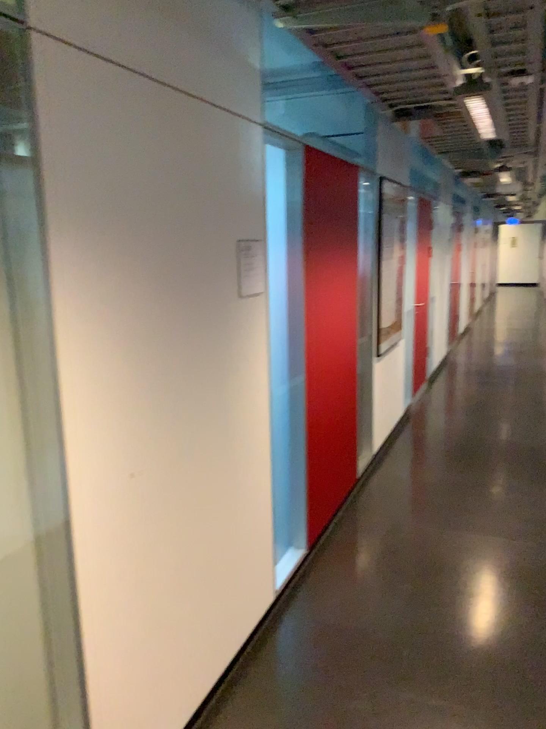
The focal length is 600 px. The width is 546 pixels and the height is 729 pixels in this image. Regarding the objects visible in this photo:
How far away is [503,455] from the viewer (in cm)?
469

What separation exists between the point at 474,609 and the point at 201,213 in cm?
215

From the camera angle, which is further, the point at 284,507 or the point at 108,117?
the point at 284,507

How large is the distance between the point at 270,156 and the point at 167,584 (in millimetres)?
1703

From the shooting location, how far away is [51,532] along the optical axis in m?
1.52

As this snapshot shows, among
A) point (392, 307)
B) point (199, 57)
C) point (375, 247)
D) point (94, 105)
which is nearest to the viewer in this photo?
point (94, 105)

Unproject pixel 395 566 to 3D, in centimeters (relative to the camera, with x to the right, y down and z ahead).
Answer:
(65, 110, 316)

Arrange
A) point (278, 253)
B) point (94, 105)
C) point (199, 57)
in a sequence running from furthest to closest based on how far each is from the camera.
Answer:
point (278, 253), point (199, 57), point (94, 105)

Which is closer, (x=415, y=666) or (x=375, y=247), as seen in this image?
(x=415, y=666)

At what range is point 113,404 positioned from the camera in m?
1.60

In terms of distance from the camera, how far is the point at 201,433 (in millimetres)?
2053

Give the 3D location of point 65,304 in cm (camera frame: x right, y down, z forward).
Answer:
(-49, -12, 142)

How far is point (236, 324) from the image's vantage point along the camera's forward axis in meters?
2.26

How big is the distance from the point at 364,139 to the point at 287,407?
2280 millimetres

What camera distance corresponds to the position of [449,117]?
312cm

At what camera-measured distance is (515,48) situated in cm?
208

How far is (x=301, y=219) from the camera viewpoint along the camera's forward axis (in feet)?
9.41

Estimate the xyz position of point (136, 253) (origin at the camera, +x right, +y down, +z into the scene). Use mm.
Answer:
(-371, -282, 1654)

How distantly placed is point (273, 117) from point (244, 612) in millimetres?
2503

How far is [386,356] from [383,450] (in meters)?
0.78

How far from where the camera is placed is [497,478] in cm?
427

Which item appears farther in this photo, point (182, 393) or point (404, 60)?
point (404, 60)

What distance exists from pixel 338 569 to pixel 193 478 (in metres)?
1.47
